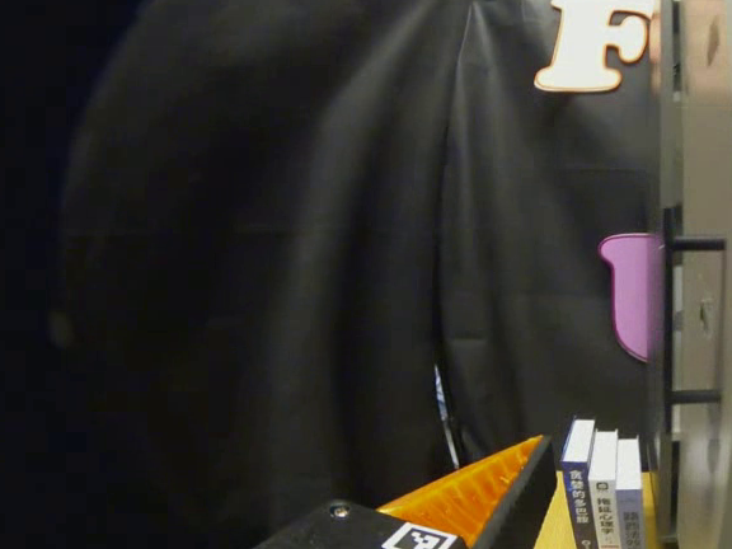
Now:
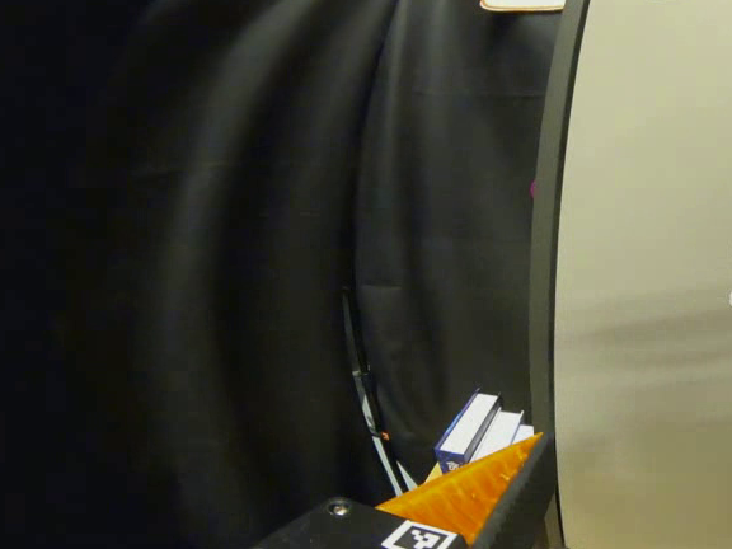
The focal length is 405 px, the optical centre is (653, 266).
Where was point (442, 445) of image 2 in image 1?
[563, 461]
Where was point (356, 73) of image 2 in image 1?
[430, 147]
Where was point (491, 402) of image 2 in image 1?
[590, 425]
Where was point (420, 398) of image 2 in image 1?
[503, 437]
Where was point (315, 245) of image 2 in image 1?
[409, 302]
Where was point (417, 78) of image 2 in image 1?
[484, 153]
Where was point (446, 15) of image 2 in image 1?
[500, 93]
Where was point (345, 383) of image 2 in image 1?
[436, 427]
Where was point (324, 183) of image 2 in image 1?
[413, 247]
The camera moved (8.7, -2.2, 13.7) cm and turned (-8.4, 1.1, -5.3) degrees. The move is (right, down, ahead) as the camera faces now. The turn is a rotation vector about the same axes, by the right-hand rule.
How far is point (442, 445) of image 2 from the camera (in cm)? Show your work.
Same point in image 1: (563, 461)
Lens distortion: too large to triangulate
Depth by eye: about 38.3 cm
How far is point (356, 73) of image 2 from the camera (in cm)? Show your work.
Same point in image 1: (430, 147)
Lens distortion: too large to triangulate
Depth by eye: about 46.4 cm
